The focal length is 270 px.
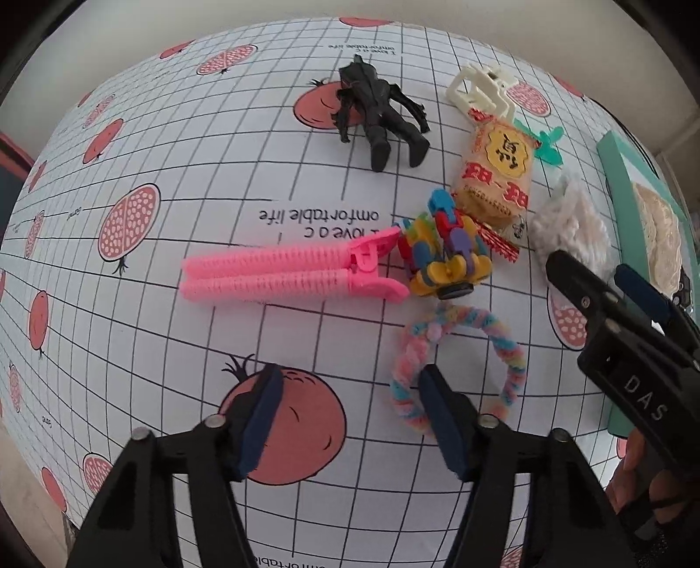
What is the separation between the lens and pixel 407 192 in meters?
0.145

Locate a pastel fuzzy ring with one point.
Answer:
(460, 362)

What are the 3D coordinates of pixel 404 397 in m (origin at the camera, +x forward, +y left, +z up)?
(0.117, -0.027, -0.046)

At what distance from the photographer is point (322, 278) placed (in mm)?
113

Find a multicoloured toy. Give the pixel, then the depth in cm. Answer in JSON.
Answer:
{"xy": [446, 249], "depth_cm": 10.3}

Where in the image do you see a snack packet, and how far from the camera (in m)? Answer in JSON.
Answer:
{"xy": [494, 174], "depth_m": 0.118}

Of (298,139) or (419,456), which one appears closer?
(419,456)

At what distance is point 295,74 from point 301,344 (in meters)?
0.226

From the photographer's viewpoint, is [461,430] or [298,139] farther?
[298,139]

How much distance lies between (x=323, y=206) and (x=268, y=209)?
0.032 m

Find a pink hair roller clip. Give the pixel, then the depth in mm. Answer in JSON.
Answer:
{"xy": [285, 275], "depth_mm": 116}

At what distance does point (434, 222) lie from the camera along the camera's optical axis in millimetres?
108

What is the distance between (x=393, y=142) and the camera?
0.501 feet

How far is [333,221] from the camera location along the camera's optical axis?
0.466ft

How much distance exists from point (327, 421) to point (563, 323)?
153 mm

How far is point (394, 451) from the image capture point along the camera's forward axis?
119 millimetres

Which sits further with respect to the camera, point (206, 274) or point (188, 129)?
point (188, 129)

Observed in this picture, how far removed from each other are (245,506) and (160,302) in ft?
0.435

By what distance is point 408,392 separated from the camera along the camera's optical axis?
0.389 feet

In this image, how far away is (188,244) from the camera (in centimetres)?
14.2

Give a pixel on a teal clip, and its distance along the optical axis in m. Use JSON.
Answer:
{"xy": [548, 144], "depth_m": 0.142}

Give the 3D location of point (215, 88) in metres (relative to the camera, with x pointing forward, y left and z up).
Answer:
(0.174, 0.126, 0.202)
